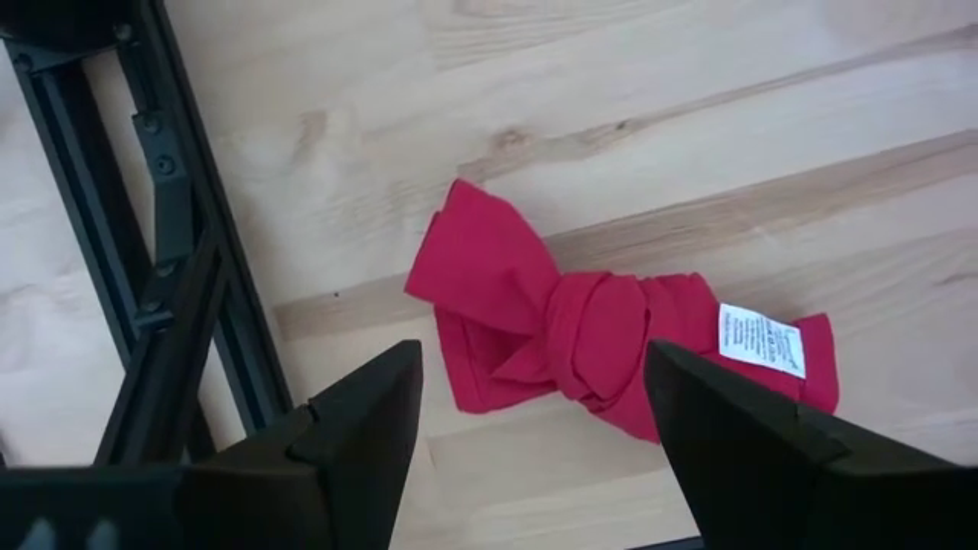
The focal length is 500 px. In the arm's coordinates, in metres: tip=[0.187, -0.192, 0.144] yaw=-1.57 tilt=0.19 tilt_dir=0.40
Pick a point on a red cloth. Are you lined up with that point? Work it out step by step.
Red cloth: pixel (613, 336)
Going straight down, the gripper lands at: (536, 278)
Gap right in the picture ≈ 0.035 m
Gap up in the picture ≈ -0.024 m
Picture right, in the arm's axes = (cos(yaw), sin(yaw)) = (cos(-1.57), sin(-1.57)) = (0.001, -1.000)
Picture up, in the arm's axes = (-sin(yaw), cos(yaw)) = (1.000, 0.001)
Move = gap right * picture right + gap up * picture up = 0.035 * (0.001, -1.000) + (-0.024) * (1.000, 0.001) = (-0.024, -0.035) m
Goal = tip + move = (0.187, -0.192) + (-0.024, -0.035) = (0.163, -0.227) m
Distance to move = sqrt((-0.024)^2 + (-0.035)^2) = 0.042 m
Lined up (within 0.02 m)? 0.042 >= 0.02, so no
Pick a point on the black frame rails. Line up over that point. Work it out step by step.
Black frame rails: pixel (168, 262)
Going straight down, the gripper lands at: (536, 278)
Gap right in the picture ≈ -0.171 m
Gap up in the picture ≈ 0.006 m
Picture right, in the arm's axes = (cos(yaw), sin(yaw)) = (cos(-1.57), sin(-1.57)) = (0.001, -1.000)
Picture up, in the arm's axes = (-sin(yaw), cos(yaw)) = (1.000, 0.001)
Move = gap right * picture right + gap up * picture up = -0.171 * (0.001, -1.000) + 0.006 * (1.000, 0.001) = (0.006, 0.171) m
Goal = tip + move = (0.187, -0.192) + (0.006, 0.171) = (0.193, -0.021) m
Distance to move = sqrt(0.006^2 + 0.171^2) = 0.171 m
Lined up already (within 0.02 m)? 0.171 >= 0.02, so no
